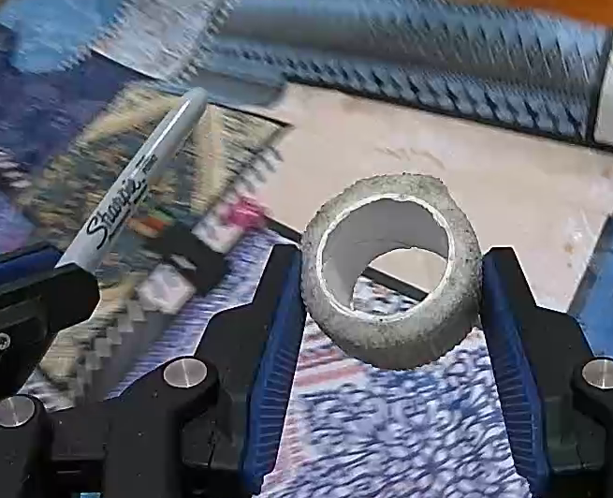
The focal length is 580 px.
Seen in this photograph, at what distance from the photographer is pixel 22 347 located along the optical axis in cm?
14.4

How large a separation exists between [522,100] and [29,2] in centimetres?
61.3

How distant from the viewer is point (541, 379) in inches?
3.12

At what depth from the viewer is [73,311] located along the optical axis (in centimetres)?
16.7

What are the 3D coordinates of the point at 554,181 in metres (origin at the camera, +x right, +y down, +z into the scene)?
(0.156, -0.039, 0.340)

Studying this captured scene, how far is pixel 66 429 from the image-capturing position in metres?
0.079

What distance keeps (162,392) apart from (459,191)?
28.3 centimetres

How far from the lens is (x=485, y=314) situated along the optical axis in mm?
107

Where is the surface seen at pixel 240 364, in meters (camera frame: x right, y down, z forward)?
(-0.010, 0.018, 0.088)

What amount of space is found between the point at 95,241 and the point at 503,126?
30.2 centimetres

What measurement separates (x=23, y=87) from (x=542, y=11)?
0.498 m

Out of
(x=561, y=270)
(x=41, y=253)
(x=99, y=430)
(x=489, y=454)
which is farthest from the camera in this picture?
(x=561, y=270)

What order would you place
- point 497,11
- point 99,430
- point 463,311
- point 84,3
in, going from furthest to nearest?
point 84,3, point 497,11, point 463,311, point 99,430

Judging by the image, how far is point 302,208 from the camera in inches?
13.89

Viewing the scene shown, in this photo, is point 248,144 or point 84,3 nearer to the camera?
point 248,144

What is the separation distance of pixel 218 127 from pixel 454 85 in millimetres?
177

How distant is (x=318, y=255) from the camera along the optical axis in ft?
0.381

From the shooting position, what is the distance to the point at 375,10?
0.419m

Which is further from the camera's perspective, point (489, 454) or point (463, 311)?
point (489, 454)

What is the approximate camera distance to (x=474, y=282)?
107 mm

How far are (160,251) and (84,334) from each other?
7.3cm

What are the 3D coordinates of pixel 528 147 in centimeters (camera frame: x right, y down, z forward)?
(14.9, -6.6, 36.5)

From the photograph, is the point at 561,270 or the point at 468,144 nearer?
the point at 561,270
